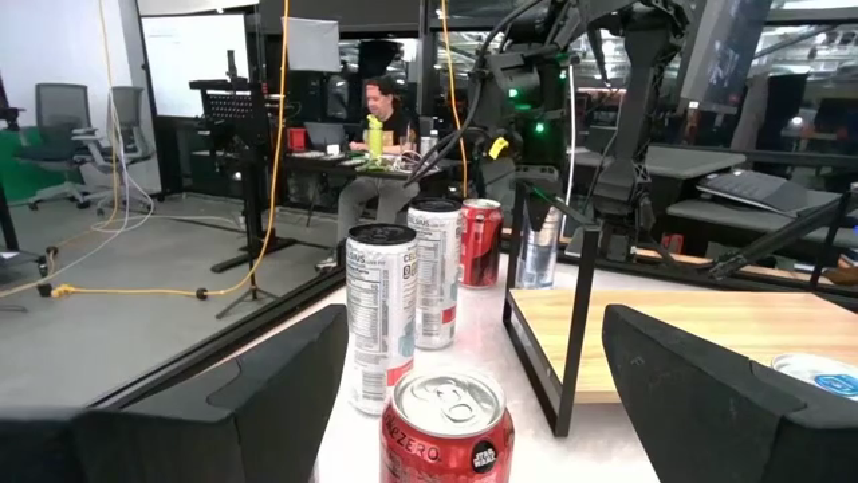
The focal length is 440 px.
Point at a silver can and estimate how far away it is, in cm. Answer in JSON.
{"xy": [433, 212], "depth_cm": 43.2}
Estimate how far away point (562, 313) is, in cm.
46.8
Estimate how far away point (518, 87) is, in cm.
47.0
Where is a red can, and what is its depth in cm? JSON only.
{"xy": [480, 209], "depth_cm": 61.4}
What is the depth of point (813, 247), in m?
0.78
